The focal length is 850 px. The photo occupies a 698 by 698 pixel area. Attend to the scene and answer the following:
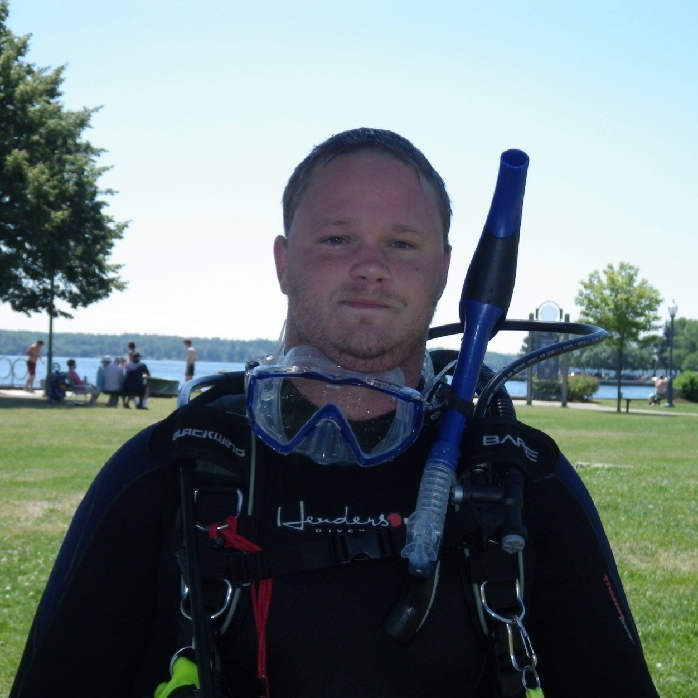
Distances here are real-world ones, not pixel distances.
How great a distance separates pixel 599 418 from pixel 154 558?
21.9 metres

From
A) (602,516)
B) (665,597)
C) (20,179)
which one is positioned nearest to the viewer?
(665,597)

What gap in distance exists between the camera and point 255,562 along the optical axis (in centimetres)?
180

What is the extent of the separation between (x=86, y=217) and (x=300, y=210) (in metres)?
31.1

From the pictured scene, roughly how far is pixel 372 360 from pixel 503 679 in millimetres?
756

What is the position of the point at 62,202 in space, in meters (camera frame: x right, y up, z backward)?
(-10.24, 5.24, -30.55)

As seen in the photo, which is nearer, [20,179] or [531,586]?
[531,586]

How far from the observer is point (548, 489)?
1.97 m

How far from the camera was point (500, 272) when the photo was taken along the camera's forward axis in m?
2.11

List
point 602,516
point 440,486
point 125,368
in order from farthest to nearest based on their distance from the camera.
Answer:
point 125,368 → point 602,516 → point 440,486

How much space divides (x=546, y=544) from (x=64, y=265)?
97.1 feet

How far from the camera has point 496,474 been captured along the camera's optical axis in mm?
1886

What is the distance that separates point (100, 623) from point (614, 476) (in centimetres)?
925

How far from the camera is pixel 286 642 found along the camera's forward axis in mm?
1807

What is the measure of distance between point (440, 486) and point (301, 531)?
377 millimetres

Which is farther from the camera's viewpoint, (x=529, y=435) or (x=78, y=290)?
(x=78, y=290)

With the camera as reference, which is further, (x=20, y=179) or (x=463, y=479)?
(x=20, y=179)

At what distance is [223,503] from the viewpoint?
5.99 ft

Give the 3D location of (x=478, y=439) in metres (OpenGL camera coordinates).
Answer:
(0.29, -0.20, -1.91)

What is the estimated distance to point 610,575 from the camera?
6.37 ft

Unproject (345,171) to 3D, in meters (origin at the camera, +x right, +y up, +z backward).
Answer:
(-0.01, 0.45, -2.15)

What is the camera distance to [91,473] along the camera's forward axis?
10008 mm

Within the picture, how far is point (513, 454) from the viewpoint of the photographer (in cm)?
186
